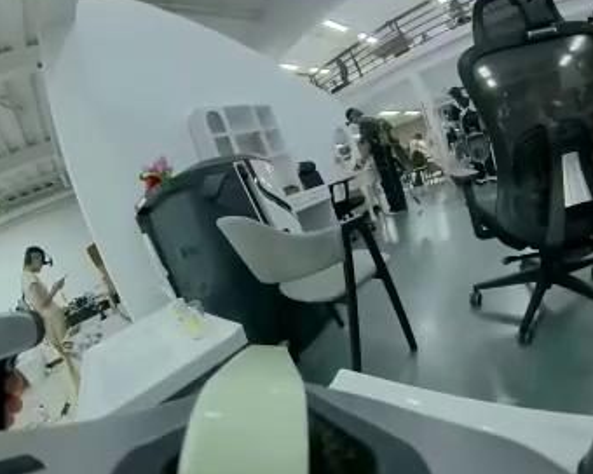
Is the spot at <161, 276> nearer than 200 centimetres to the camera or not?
yes
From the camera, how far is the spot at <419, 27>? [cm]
It's roughly 440.4 centimetres from the lens.
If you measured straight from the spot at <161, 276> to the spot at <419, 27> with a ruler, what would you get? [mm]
My estimate is 6403 millimetres.
